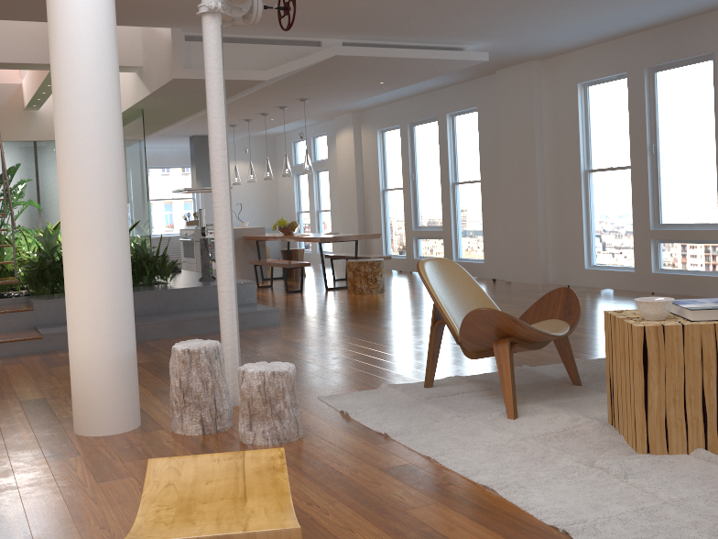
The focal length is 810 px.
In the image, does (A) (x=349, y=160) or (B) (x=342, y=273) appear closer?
(B) (x=342, y=273)

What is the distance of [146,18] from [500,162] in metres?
5.33

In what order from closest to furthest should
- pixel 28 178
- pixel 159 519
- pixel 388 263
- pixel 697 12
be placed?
1. pixel 159 519
2. pixel 697 12
3. pixel 28 178
4. pixel 388 263

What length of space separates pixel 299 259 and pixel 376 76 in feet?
14.4

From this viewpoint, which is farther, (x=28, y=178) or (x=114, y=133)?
(x=28, y=178)

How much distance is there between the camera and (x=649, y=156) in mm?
8562

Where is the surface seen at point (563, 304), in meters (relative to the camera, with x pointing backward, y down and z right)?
(-4.48, 0.19, 1.11)

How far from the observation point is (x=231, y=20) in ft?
15.6

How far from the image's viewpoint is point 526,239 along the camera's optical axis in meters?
10.2

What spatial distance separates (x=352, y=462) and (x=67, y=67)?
7.39 feet

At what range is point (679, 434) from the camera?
324 centimetres

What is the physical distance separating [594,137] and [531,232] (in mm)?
1397

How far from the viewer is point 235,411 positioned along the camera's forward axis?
429 centimetres

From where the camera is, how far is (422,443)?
11.7 feet

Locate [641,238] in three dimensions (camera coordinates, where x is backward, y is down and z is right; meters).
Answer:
(-8.73, -0.33, 2.98)

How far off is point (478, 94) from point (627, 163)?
2717 millimetres

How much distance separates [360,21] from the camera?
7213mm

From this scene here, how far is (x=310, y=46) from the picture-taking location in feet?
25.7

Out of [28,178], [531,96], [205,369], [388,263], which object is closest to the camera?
[205,369]

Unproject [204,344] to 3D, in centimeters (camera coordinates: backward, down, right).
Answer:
(-391, 36, -75)

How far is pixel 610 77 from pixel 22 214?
8.19 metres

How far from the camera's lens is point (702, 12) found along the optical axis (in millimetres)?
7711

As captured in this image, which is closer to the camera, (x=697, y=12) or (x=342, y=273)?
(x=697, y=12)
